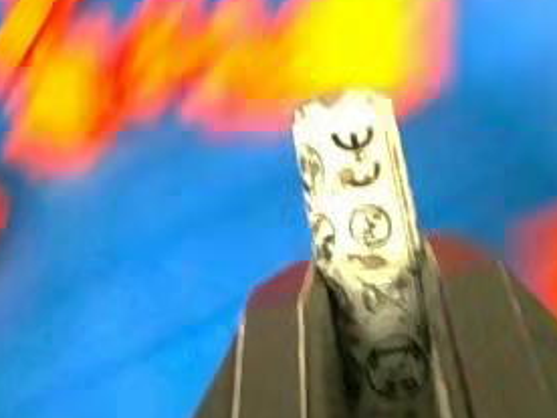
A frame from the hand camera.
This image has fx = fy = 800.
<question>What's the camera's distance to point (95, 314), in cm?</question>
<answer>21.1</answer>
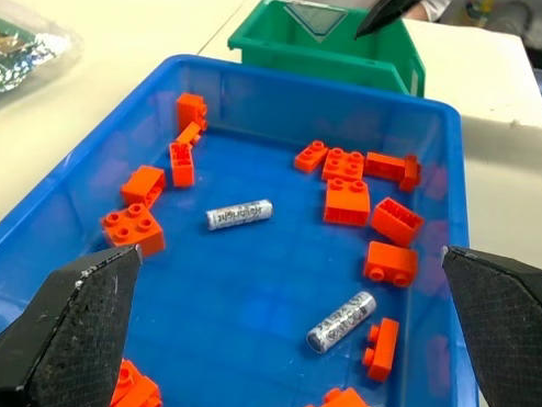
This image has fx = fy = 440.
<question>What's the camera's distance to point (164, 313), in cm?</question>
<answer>24.5</answer>
